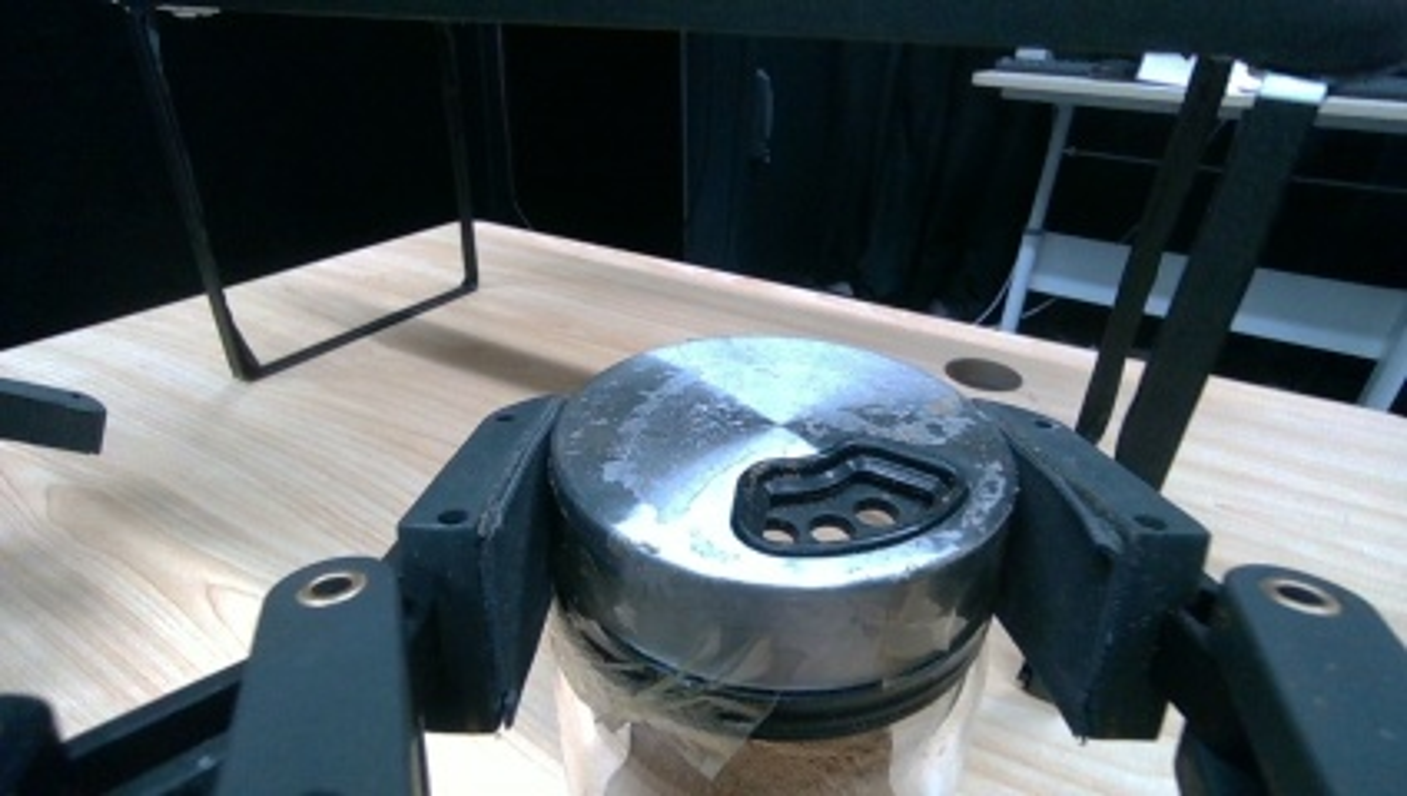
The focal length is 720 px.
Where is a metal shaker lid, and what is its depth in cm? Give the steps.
Pixel: (784, 475)
Edges: (565, 515), (1007, 515)
Apparent size = 1007 − 565 = 442 px
True size ≈ 4.6 cm
Depth = focal length × true size ÷ apparent size = 720 × 4.6 ÷ 442 = 7.5 cm
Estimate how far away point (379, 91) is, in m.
1.362
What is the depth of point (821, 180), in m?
2.102
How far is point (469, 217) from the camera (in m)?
0.568
